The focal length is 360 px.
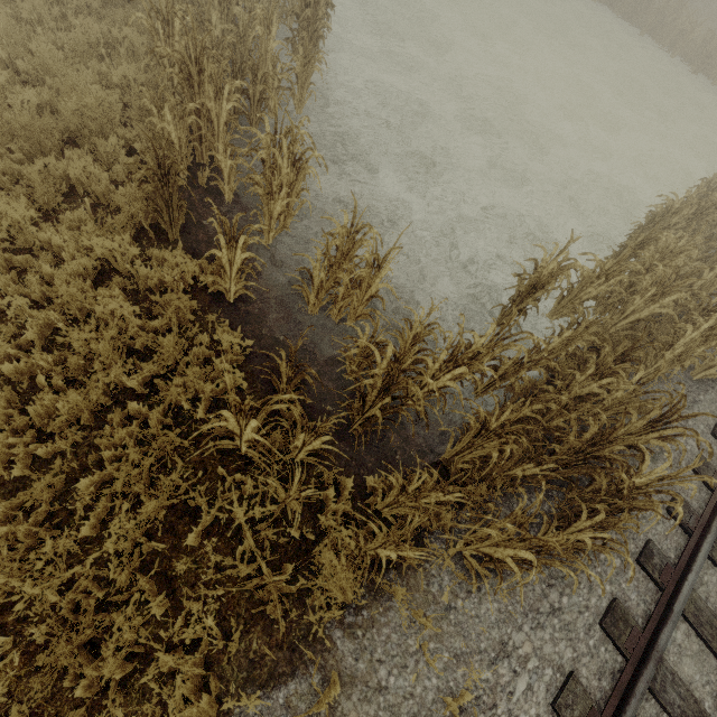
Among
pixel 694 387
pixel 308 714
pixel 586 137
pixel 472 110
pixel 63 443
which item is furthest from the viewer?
pixel 586 137

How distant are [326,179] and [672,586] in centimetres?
852

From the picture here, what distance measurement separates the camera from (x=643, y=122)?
15906mm

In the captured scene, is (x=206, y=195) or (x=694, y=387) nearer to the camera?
(x=206, y=195)

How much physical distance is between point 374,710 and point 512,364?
13.6 ft

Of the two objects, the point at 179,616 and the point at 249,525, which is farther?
the point at 249,525

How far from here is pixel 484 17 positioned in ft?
53.0

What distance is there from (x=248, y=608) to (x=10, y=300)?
4.45 m

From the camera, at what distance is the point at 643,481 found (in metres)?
3.89

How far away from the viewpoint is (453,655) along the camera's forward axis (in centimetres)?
363

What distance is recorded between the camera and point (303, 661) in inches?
138

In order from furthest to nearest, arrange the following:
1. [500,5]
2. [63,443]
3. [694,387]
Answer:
1. [500,5]
2. [694,387]
3. [63,443]

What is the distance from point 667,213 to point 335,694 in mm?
11668

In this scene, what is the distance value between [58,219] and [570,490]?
26.7 ft

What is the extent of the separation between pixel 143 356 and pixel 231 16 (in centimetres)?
733

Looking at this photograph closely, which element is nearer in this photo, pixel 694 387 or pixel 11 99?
pixel 11 99

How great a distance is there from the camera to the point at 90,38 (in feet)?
21.0

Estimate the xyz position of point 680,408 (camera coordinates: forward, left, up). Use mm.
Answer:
(4094, -3678, -569)

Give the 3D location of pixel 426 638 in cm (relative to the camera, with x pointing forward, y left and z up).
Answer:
(364, -69, -284)

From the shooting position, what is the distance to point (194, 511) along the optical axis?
4043 millimetres

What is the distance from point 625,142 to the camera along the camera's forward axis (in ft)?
46.0

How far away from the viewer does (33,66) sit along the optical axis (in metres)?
5.89

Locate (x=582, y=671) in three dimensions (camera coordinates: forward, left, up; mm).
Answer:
(3758, -2343, -3282)
